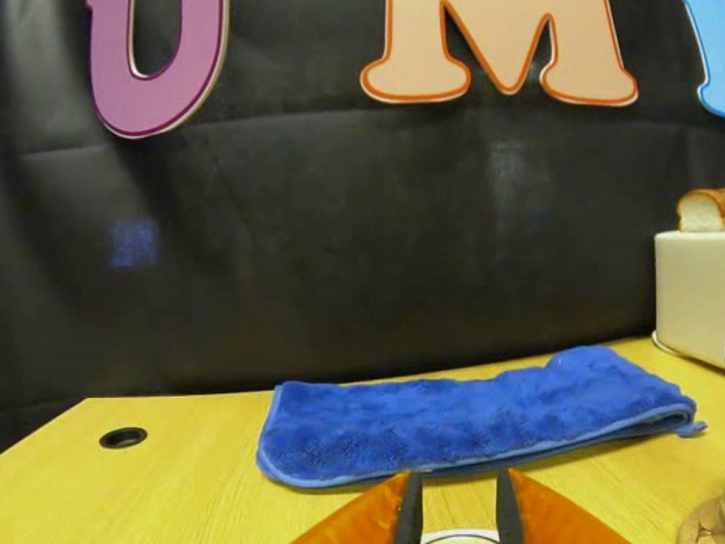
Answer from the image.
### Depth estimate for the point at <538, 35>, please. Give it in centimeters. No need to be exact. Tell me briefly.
Measured from the camera, the point at <538, 35> is 41 centimeters away.

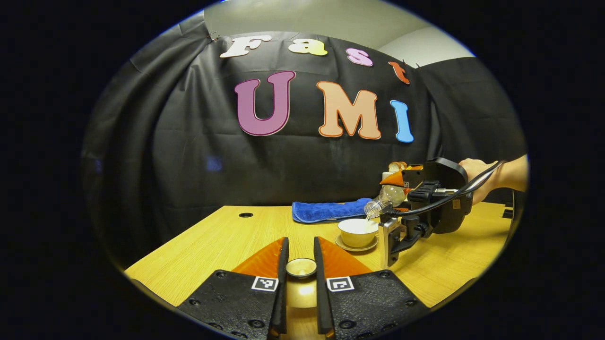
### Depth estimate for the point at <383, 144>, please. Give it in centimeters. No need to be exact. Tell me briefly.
Measured from the camera, the point at <383, 144> is 68 centimeters away.

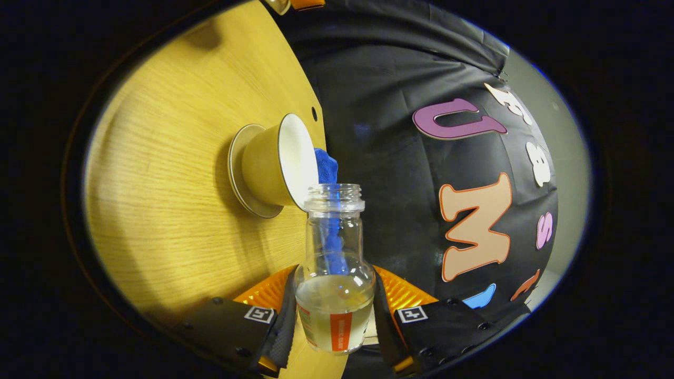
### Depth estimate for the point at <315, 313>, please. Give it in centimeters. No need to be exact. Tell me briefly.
Measured from the camera, the point at <315, 313> is 8 centimeters away.

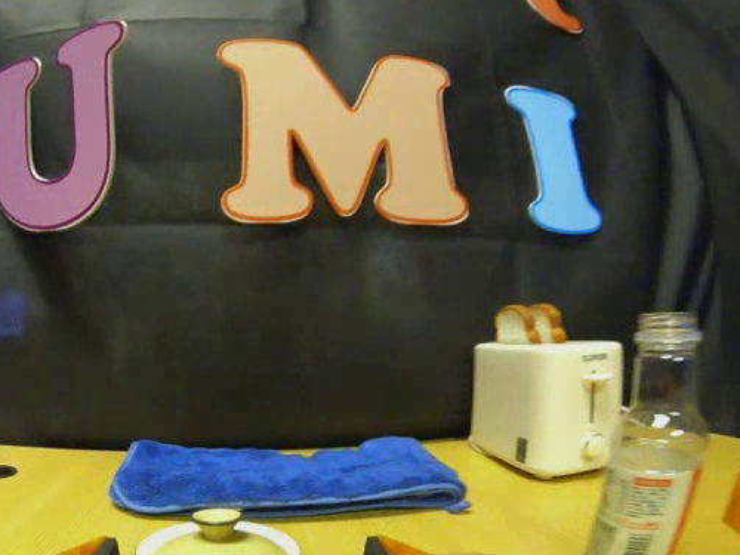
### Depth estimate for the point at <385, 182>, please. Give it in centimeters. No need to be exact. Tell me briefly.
Measured from the camera, the point at <385, 182> is 62 centimeters away.

